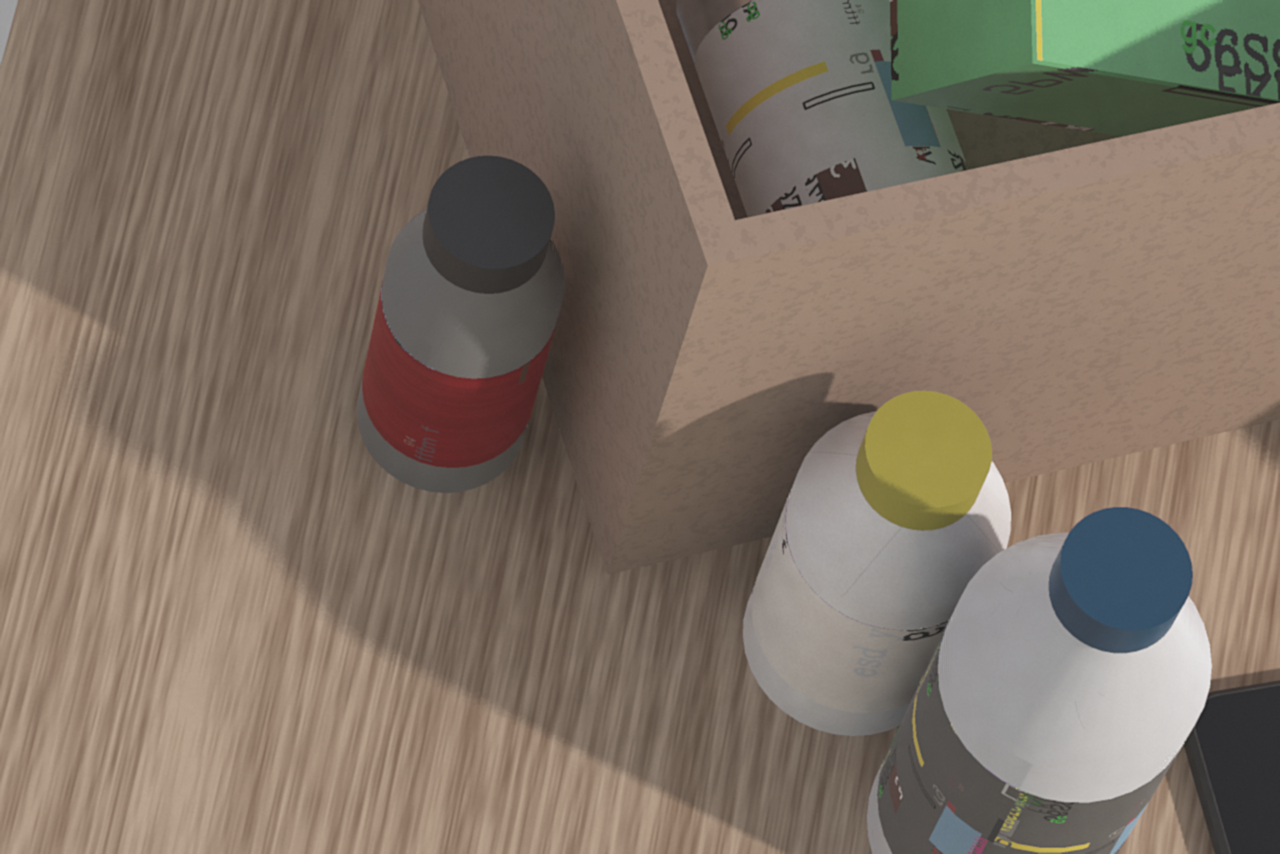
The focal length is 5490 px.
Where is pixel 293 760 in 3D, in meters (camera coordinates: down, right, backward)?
(0.081, -0.084, -1.340)

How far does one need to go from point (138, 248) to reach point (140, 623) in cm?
10.4

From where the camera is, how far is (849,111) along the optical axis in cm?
137.1

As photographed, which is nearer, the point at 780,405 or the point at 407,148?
the point at 780,405

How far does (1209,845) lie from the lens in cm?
136.3

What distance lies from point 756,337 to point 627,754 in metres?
0.137

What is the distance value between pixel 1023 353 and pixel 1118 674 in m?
0.121

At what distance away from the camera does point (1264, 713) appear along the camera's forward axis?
1.372 metres

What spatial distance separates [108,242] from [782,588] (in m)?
0.203

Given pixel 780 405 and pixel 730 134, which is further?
pixel 730 134

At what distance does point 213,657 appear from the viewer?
1.348 m

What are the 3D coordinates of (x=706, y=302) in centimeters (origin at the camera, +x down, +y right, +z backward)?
(-2.8, 1.5, -123.9)

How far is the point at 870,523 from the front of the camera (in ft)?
4.210

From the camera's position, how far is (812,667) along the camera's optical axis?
52.54 inches

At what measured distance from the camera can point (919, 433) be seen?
4.185 feet

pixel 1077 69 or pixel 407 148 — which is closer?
pixel 1077 69

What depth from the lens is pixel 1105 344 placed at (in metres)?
1.335

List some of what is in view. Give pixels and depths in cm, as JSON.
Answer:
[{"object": "bottle", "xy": [1050, 698], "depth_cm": 123.5}]
